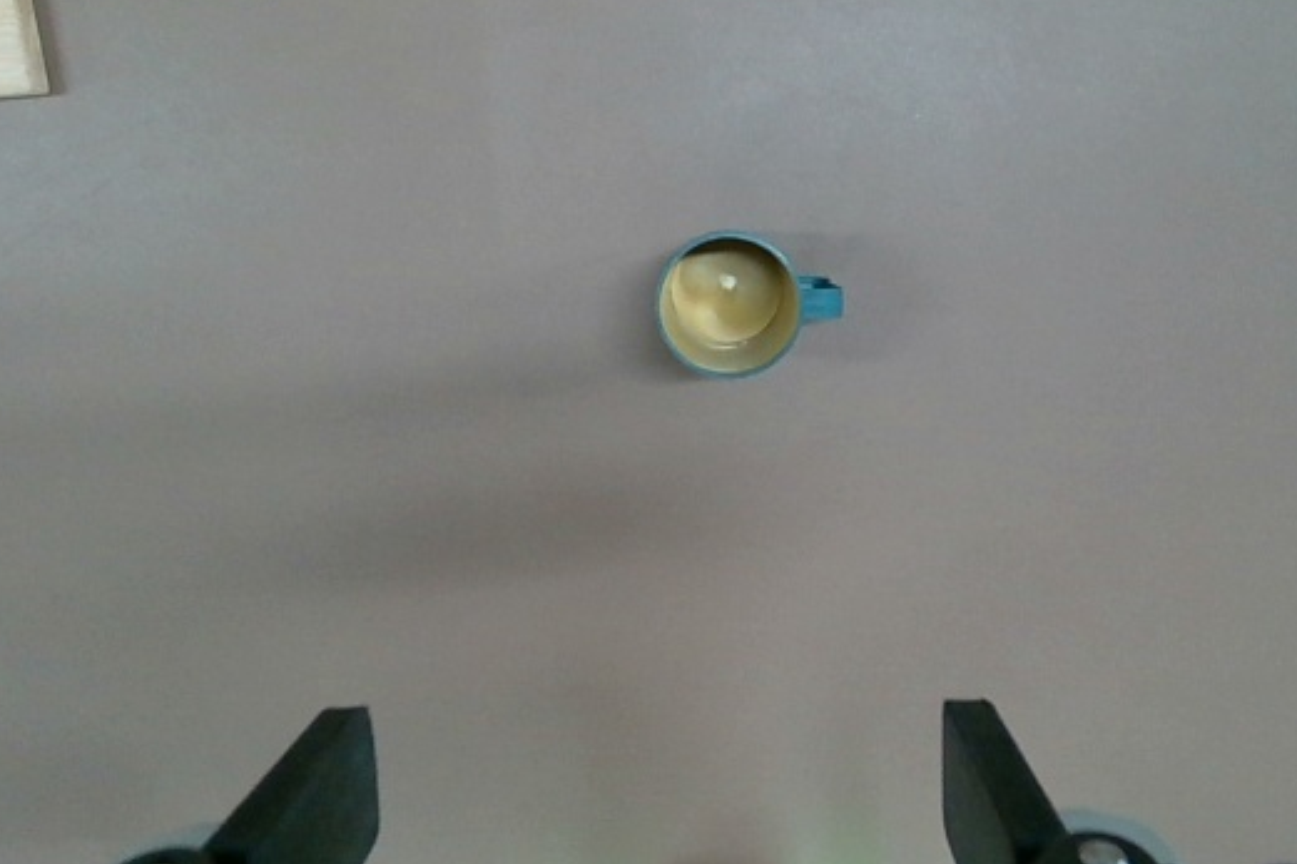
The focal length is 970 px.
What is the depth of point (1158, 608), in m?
0.667
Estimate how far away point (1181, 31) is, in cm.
59.6
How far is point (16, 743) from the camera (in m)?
0.695
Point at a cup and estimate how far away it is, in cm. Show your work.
Location: (735, 305)
Edges: (698, 239), (781, 357)
Size in the image = sqrt((781 - 698)**2 + (357 - 239)**2) = 144 px
Real size ~ 9.1 cm
Distance = focal length * real size / size in the image = 970 * 9.1 / 144 = 61.3 cm
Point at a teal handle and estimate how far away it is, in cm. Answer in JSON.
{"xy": [820, 292], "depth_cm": 60.3}
